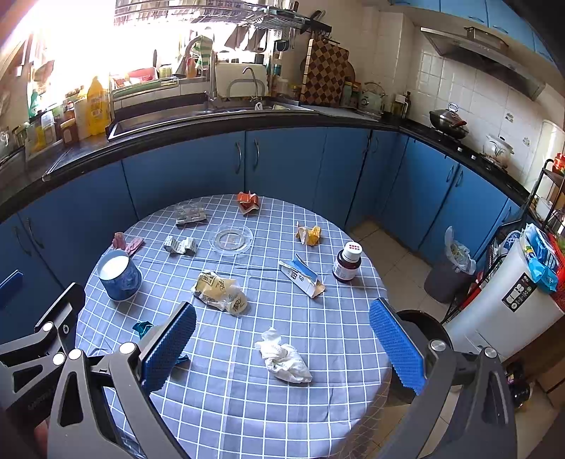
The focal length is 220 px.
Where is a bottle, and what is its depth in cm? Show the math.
Position in the image: (348, 262)
Endpoints: (336, 257), (359, 266)
Apparent span = √((359 − 336)² + (266 − 257)²) = 25 px
Real span ≈ 4.3 cm
Distance = focal length × real span / apparent span = 220 × 4.3 / 25 = 37.8 cm
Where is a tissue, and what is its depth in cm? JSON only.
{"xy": [283, 361], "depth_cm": 24.4}
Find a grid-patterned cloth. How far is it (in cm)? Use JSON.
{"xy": [220, 402], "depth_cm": 21.0}
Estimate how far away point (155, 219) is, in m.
0.460
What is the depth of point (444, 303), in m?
1.052
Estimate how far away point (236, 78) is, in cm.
81.9
